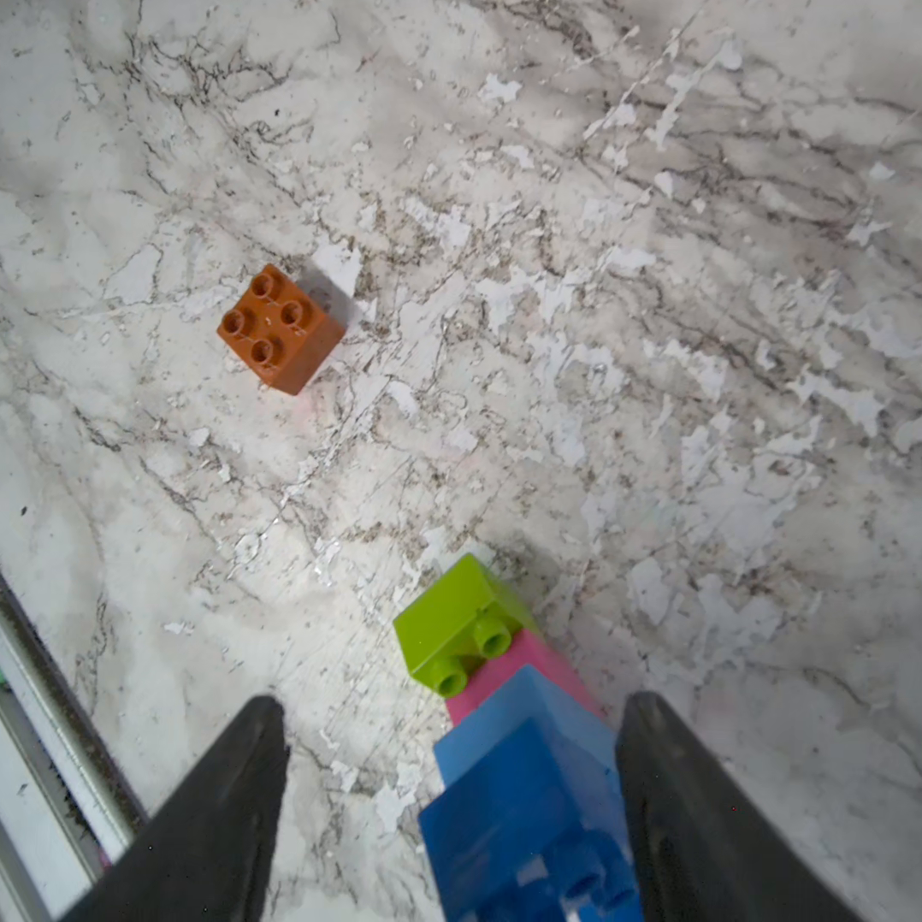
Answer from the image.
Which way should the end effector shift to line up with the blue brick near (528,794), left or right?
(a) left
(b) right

b

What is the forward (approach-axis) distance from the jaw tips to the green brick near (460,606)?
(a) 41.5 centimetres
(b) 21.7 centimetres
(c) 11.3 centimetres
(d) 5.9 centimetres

d

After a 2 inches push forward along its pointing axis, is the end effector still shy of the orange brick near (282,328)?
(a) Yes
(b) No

a

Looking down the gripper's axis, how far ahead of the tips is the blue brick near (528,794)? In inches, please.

0.2 inches

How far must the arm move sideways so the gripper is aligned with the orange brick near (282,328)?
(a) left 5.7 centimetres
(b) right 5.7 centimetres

a

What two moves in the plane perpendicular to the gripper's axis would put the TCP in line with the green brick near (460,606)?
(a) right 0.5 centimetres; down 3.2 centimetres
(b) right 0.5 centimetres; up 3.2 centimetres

a

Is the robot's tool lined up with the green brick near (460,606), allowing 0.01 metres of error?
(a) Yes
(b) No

b

